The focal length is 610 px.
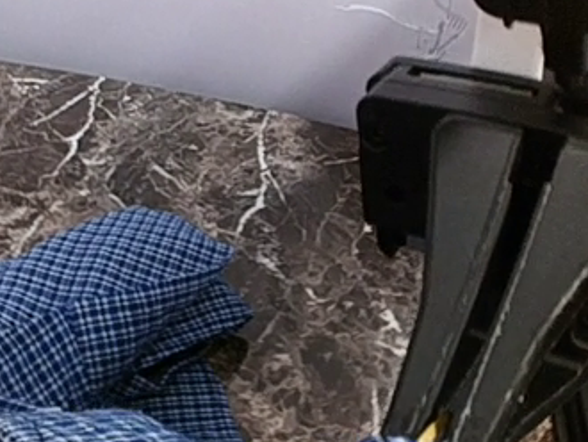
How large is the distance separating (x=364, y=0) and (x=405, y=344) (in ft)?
1.172

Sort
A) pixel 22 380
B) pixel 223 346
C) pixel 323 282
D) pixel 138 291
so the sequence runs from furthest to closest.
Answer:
pixel 323 282
pixel 223 346
pixel 138 291
pixel 22 380

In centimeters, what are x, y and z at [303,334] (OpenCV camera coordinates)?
(0.6, 6.9, 37.0)

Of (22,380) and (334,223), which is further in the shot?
(334,223)

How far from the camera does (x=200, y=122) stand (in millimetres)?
555

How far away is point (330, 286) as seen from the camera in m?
0.411

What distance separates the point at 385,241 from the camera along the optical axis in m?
0.183

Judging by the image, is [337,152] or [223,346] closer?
[223,346]

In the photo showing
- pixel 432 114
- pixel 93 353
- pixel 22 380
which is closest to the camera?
pixel 432 114

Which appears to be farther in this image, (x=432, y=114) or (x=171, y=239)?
(x=171, y=239)

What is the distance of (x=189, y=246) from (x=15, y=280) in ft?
0.318

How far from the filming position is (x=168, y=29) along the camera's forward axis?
62.4 centimetres

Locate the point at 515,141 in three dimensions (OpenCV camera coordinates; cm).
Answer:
(4.7, -1.7, 12.3)

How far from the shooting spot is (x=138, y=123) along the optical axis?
1.749 ft

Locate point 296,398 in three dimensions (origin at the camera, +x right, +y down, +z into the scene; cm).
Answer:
(0.2, 9.8, 33.0)

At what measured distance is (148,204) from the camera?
0.444 meters

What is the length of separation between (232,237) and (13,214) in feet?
0.522

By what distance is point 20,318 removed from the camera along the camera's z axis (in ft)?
0.844

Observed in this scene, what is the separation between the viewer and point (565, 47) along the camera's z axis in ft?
0.396

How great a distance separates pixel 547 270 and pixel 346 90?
546 millimetres

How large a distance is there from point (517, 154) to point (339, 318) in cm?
27.5

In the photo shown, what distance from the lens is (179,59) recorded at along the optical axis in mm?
641

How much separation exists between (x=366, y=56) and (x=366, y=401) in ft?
1.269
